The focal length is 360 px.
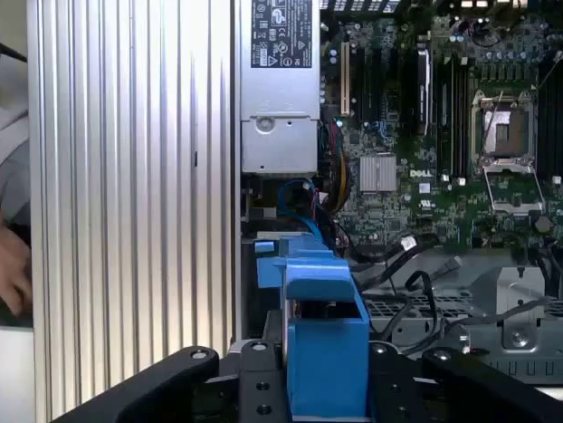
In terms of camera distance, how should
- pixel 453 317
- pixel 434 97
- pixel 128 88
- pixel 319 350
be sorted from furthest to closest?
pixel 128 88
pixel 434 97
pixel 453 317
pixel 319 350

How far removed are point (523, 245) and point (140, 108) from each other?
0.513 m

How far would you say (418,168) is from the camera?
0.438 meters

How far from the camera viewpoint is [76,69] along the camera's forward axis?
459mm

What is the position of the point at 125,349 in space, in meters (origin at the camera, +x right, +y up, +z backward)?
(-0.207, -0.183, -0.469)

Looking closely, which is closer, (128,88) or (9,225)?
(128,88)

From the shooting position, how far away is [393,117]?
435mm

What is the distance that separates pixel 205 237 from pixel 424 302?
0.284 meters

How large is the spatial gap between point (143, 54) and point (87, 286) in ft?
1.023

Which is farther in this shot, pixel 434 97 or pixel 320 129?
pixel 434 97

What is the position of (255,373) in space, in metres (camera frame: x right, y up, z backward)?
(-0.007, -0.045, -0.098)

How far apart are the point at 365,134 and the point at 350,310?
1.170 feet

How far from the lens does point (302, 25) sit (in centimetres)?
29.1

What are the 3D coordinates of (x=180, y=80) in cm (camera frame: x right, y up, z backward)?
(-13.1, 17.0, -46.2)

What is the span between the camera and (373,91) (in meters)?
0.433

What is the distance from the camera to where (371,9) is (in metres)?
0.417

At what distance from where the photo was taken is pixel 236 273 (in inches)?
11.69

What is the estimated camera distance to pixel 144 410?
85 mm

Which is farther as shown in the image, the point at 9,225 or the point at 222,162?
the point at 9,225

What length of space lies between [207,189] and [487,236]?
355 mm

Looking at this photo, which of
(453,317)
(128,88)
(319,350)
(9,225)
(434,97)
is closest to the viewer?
(319,350)

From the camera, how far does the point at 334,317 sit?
10.9 centimetres

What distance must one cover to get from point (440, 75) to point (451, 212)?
0.164 meters
